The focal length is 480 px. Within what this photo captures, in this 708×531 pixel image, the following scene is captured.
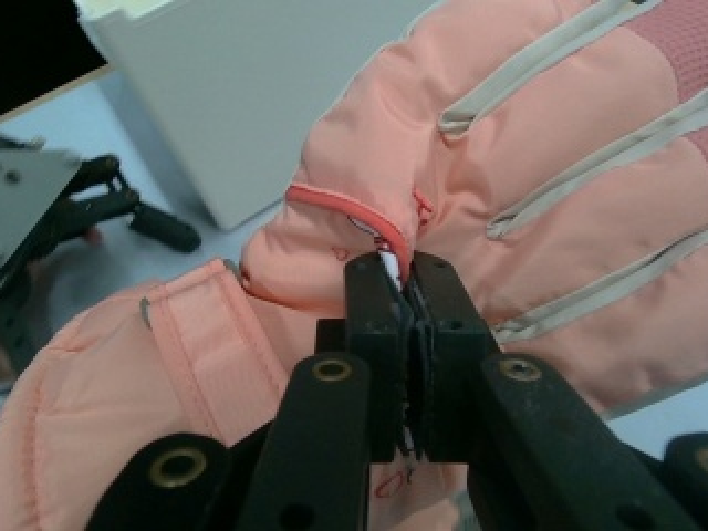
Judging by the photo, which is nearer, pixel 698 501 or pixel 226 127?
pixel 698 501

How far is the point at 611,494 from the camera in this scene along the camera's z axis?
46mm

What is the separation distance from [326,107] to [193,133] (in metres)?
0.080

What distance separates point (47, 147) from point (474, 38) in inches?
14.81

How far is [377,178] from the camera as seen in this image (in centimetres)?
9.7

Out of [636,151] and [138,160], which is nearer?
[636,151]

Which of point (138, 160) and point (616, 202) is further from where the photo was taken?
point (138, 160)

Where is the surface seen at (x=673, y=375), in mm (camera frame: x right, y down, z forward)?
(60, 21, 90)

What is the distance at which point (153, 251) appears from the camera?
0.309 metres

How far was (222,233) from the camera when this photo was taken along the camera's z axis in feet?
1.008

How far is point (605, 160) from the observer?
3.82 inches

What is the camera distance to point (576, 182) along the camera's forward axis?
0.098 meters

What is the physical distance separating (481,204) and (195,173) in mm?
195

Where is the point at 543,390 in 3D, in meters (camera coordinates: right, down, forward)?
(0.025, 0.017, 0.064)

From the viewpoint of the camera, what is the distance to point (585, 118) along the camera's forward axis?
9.5cm

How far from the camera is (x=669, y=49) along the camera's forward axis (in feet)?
0.308

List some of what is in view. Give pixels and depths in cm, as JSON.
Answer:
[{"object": "pink glove", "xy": [549, 167], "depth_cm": 9.8}]

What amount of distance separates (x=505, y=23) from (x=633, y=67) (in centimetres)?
2.7
